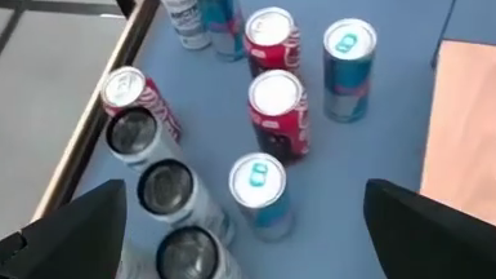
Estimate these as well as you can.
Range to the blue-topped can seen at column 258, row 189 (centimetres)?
The depth is 37.1 centimeters.
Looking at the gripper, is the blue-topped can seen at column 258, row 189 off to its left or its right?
Right, that's it.
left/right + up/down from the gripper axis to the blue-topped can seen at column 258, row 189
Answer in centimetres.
Move 3.5 centimeters to the right and 12.6 centimeters down.
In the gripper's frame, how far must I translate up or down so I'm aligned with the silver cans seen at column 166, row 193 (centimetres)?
The gripper's vertical error to the silver cans seen at column 166, row 193, expressed in its own frame, is 12.9 centimeters down.
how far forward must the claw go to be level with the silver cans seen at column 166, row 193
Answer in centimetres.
Approx. 22.9 centimeters.
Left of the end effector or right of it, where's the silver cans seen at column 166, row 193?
Going by the photo, left.
